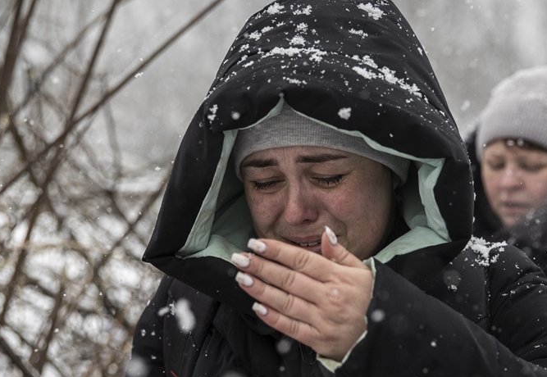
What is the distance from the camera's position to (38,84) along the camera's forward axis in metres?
2.52

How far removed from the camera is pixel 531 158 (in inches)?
95.0

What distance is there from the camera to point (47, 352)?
8.27 feet

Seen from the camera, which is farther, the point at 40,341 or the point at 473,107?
the point at 473,107

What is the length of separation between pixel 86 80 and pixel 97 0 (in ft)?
8.24

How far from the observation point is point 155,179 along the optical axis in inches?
156

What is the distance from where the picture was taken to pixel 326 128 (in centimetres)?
138

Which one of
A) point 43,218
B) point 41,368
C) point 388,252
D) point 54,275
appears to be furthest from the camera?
point 43,218

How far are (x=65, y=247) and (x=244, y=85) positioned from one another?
5.06 feet

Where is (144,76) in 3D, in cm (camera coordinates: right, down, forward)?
(-132, -115, 790)

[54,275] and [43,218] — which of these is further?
[43,218]

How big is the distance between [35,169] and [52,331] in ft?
2.60

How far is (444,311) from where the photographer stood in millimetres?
1123

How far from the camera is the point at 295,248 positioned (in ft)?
3.71

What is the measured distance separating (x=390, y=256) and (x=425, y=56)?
1.41 ft

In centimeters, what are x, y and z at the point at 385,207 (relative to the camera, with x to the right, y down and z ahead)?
(22, 4, 146)

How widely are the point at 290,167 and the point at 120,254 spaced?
7.46 feet

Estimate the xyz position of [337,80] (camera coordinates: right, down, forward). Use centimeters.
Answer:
(11, -19, 130)

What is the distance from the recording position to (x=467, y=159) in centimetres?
134

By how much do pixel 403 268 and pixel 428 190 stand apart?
0.16m

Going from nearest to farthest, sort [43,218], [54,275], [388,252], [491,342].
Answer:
[491,342]
[388,252]
[54,275]
[43,218]

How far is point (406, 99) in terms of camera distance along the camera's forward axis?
1320 mm

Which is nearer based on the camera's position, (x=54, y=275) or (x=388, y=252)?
(x=388, y=252)
